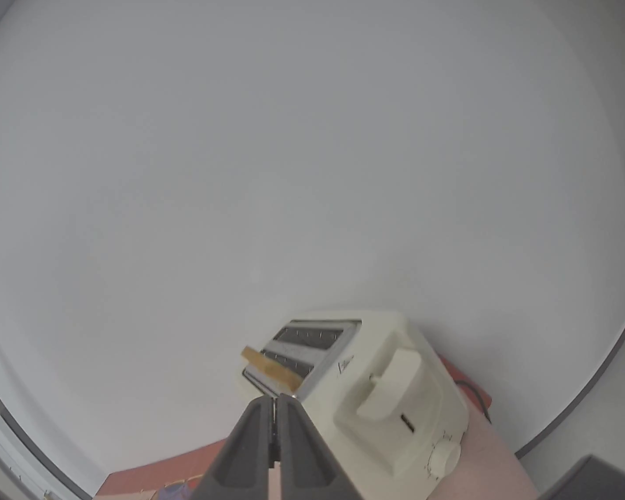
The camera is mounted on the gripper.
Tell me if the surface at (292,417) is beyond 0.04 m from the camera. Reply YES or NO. YES
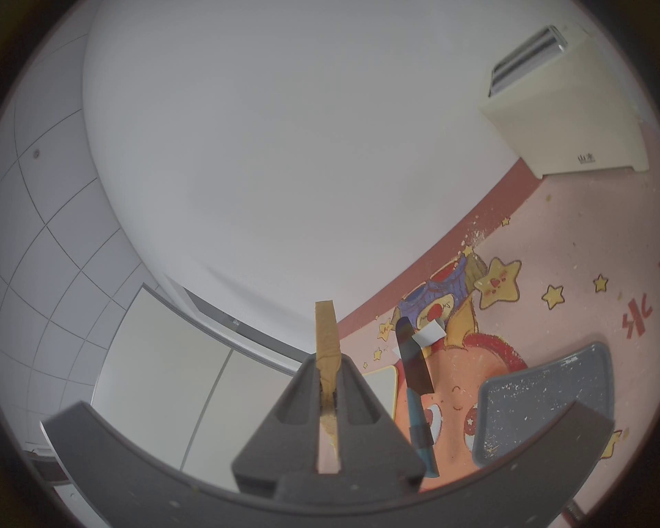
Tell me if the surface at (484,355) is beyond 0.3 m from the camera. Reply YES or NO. NO
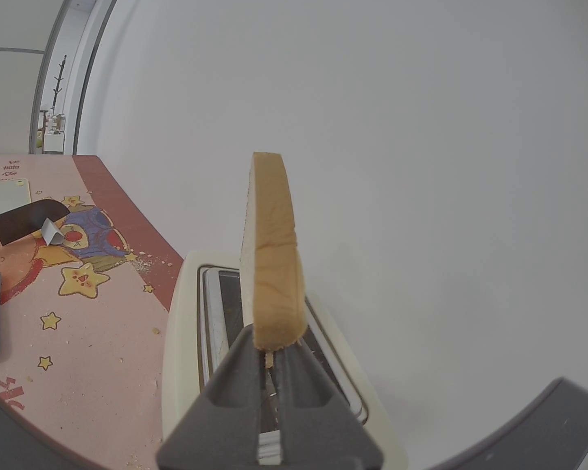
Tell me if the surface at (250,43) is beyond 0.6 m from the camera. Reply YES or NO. NO
